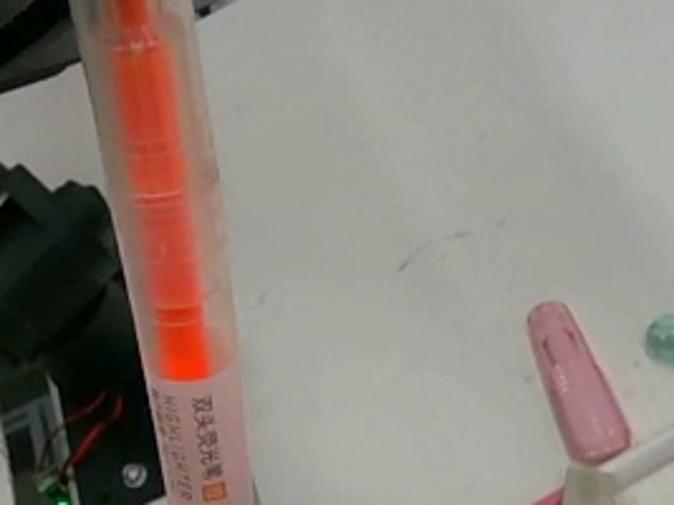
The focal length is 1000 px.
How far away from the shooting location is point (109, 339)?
52.3 centimetres

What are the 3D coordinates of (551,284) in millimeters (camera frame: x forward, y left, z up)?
(513, -106, -17)

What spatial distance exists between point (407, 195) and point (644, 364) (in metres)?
0.16

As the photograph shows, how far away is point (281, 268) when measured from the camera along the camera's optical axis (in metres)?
0.57

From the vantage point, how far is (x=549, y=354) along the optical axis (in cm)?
48.2

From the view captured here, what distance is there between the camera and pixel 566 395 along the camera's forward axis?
1.527 ft

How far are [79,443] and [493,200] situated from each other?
0.26 metres

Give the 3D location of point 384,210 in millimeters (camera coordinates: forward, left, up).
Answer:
(570, -26, 22)

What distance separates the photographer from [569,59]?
1.933ft

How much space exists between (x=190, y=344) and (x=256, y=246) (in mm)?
485

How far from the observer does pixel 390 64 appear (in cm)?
62.9

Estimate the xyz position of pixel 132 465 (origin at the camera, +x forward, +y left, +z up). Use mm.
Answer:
(511, 108, -113)

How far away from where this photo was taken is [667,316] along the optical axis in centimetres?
47.6

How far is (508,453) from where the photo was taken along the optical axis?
471mm

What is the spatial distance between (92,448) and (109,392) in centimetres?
3.2

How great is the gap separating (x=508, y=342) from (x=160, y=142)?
0.43 metres

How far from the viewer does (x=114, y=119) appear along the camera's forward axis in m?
0.09

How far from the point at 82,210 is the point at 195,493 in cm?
37.6
